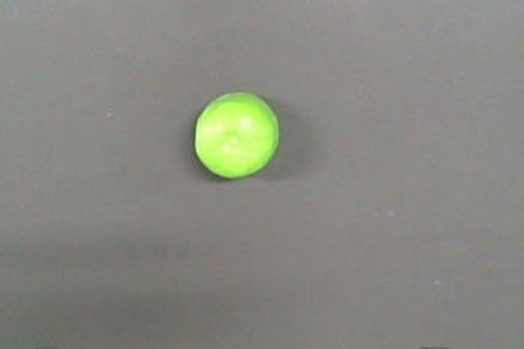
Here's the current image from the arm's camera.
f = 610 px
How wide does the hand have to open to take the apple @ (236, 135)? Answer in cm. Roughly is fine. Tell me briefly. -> Width-wise, the apple @ (236, 135) comes in at 7 cm.
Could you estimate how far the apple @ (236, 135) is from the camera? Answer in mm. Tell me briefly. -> Measured from the camera, the apple @ (236, 135) is 522 mm away.
